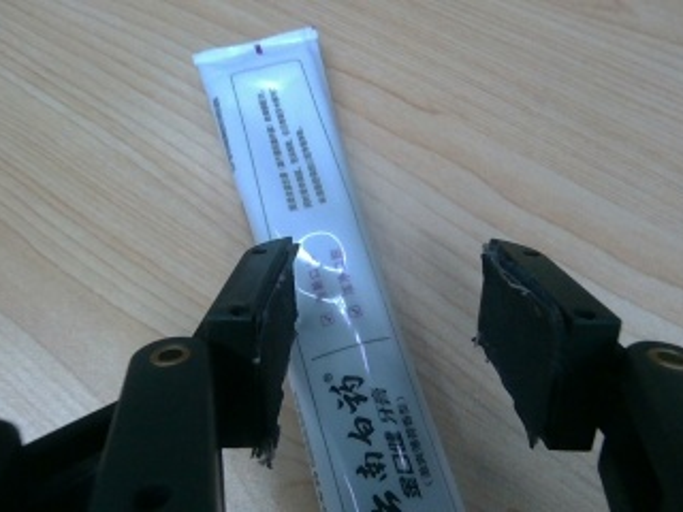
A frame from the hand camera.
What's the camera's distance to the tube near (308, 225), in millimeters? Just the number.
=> 127
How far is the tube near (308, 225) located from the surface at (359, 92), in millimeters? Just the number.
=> 72
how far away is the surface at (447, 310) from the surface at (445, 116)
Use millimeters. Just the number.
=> 74
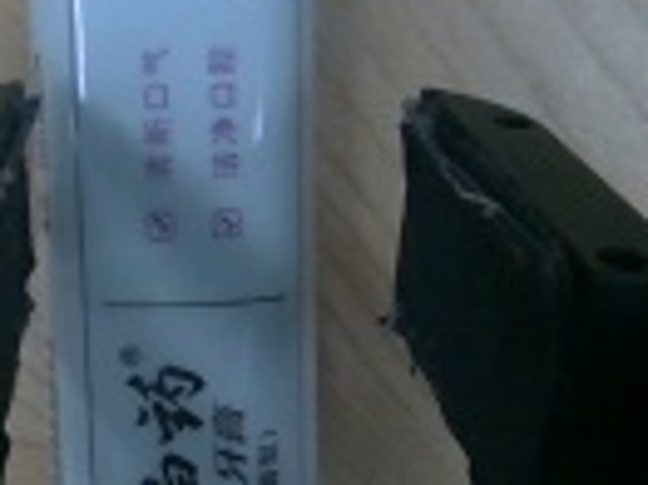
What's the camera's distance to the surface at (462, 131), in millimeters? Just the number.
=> 95
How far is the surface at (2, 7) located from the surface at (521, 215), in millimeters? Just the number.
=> 72
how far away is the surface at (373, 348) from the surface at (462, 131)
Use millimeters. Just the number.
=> 56
